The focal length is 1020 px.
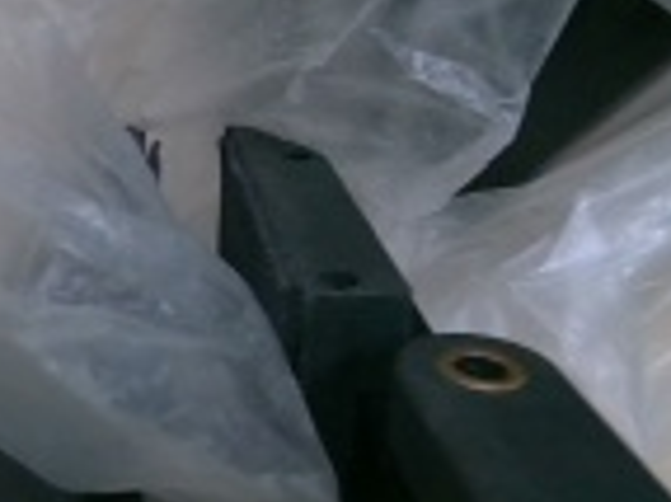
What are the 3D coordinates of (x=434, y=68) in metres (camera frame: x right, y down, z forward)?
(0.010, -0.020, 0.113)

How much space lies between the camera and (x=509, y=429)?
70 millimetres

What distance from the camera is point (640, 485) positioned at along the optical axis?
6.7cm

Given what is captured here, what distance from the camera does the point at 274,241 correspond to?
86mm

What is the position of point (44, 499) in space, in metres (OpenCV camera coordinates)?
(-0.018, 0.016, 0.061)

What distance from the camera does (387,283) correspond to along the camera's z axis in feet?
0.268

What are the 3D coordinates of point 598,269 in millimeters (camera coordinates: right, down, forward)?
(27, 2, 116)

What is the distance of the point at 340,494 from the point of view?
3.17 inches

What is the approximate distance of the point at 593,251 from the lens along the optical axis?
0.116 m

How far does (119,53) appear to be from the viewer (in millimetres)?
111

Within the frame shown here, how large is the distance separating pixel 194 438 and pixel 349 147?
2.05 inches

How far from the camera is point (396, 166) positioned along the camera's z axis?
4.57 inches

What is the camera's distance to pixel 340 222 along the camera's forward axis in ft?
0.295
